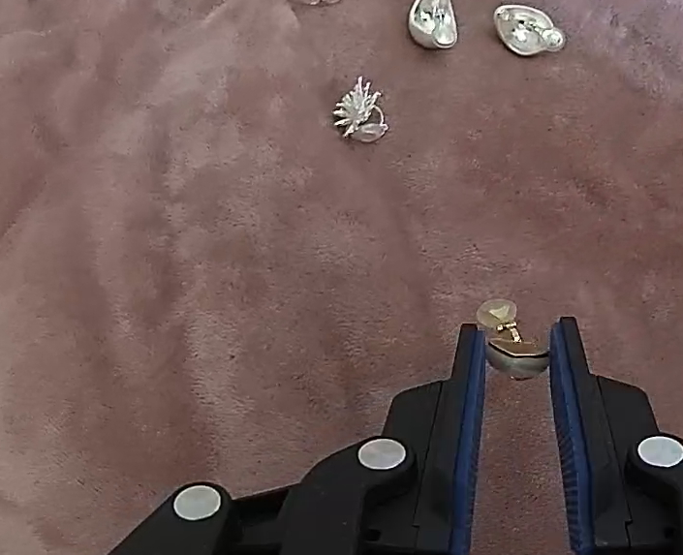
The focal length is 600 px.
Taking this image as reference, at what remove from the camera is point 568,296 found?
17.1cm

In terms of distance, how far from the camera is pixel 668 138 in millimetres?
189

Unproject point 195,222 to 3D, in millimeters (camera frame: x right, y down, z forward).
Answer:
(-46, -16, 180)

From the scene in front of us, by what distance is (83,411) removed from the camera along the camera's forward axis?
15.6 cm

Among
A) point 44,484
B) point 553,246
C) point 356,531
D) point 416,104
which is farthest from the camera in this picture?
point 416,104

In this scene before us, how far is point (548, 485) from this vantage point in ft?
0.48

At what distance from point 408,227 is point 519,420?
67 millimetres

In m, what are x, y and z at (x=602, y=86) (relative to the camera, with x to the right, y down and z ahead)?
(0.096, -0.071, 0.198)

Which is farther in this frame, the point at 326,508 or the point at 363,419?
the point at 363,419

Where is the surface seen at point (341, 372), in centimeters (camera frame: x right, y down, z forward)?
(-0.1, 2.6, 16.2)

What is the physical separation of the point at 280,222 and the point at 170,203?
3.7cm

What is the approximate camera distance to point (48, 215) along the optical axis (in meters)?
0.18

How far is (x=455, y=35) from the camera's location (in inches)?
8.05

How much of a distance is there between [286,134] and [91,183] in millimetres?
68

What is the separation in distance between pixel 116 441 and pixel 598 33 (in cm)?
22.4

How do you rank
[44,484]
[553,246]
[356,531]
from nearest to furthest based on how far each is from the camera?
[356,531]
[44,484]
[553,246]

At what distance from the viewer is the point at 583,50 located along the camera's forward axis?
20.4cm

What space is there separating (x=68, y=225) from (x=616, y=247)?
0.581ft

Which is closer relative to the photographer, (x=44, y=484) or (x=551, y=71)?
(x=44, y=484)

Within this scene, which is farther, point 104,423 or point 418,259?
point 418,259

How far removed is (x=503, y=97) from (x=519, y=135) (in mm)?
17

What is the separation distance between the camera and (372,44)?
0.678 feet

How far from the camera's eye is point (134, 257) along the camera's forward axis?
176 millimetres
